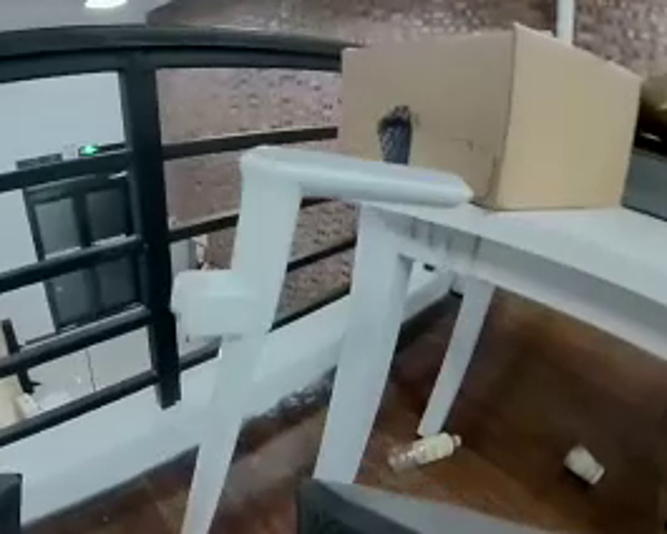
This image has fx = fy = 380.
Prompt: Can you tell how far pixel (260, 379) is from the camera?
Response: about 107.9 centimetres

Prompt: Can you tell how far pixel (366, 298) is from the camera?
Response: about 48.5 centimetres

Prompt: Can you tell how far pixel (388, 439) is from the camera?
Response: about 109.7 centimetres

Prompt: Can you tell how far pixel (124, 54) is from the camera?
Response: about 54.5 centimetres

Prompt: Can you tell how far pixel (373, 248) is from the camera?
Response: about 45.9 centimetres

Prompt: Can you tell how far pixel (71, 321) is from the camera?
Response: about 571.3 centimetres

